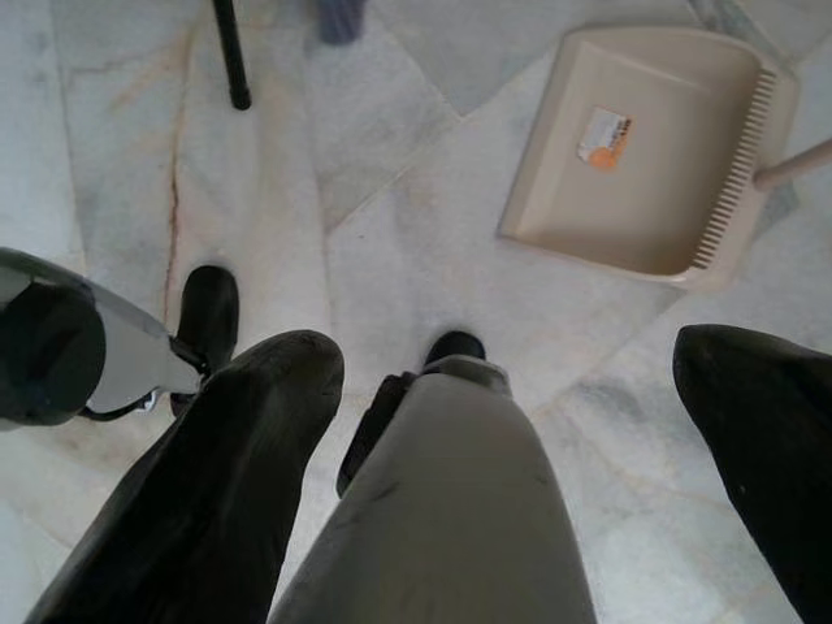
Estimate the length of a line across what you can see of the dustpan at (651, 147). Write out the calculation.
Physical size ≈ 25.4 cm
Opposite edges: (538, 110), (772, 188)
Apparent size = √((772 - 538)² + (188 - 110)²) = 247 px
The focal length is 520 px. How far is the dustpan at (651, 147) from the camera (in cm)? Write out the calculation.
Depth = focal length × physical size / apparent size = 520 × 25.4 / 247 = 53.5 cm
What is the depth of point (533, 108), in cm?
60.7
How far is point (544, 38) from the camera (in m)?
0.602
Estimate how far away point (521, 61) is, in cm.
60.6
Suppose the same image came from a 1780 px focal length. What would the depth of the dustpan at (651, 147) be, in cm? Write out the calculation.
Depth = focal length × physical size / apparent size = 1780 × 25.4 / 247 = 183.0 cm
